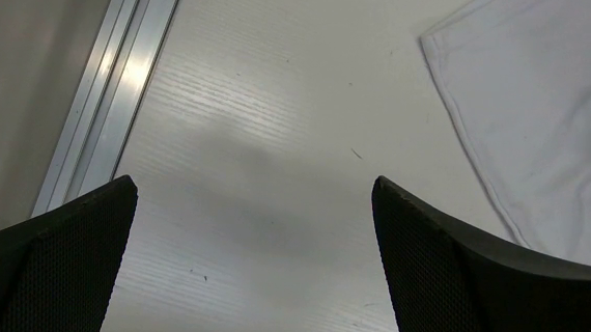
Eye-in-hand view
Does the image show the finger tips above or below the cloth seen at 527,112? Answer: In the image, the finger tips are below the cloth seen at 527,112.
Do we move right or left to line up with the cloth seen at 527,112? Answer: Right, that's it.
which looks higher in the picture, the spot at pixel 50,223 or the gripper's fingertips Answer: The gripper's fingertips are higher in the picture.
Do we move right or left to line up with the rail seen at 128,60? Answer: Left, that's it.
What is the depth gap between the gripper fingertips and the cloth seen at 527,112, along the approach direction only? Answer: Roughly 0.158 metres ahead of the tips.
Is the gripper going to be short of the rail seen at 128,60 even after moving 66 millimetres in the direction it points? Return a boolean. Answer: true
